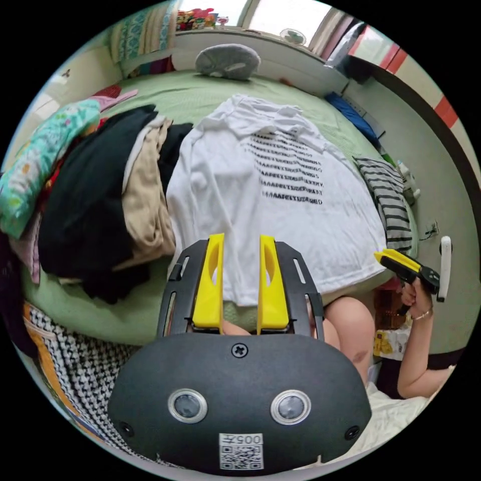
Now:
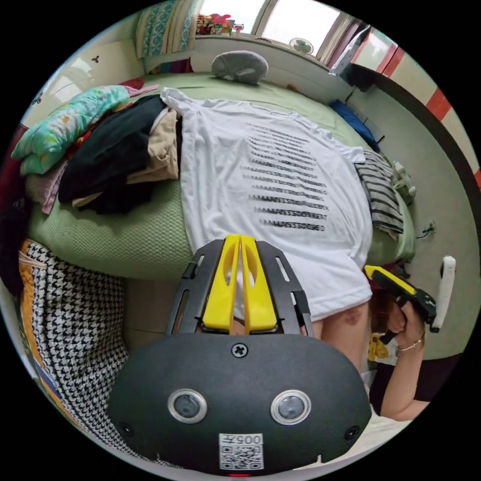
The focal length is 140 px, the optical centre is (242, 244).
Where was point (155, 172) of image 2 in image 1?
[145, 255]
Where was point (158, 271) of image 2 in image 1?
hidden
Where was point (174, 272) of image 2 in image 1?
hidden
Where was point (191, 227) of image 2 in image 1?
hidden
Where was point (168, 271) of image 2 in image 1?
hidden
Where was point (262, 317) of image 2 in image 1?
moved
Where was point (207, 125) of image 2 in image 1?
[202, 154]
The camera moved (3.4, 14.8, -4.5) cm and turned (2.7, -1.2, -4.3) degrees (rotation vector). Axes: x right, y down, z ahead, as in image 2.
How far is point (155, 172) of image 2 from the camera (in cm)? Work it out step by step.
Same point in image 1: (145, 255)
Lens distortion: too large to triangulate
Depth ≈ 21.3 cm
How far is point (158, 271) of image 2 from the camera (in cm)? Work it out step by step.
Same point in image 1: hidden, so can't triangulate
Depth ≈ 25.7 cm
